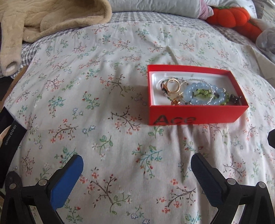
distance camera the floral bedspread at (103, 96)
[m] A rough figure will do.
about 0.24 m
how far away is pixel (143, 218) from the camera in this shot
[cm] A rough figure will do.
about 13 cm
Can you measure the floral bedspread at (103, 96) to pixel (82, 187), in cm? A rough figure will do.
about 17 cm
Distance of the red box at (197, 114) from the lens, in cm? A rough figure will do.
about 18 cm
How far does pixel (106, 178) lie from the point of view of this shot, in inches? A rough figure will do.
about 6 in
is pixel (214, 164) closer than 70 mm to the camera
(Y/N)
N
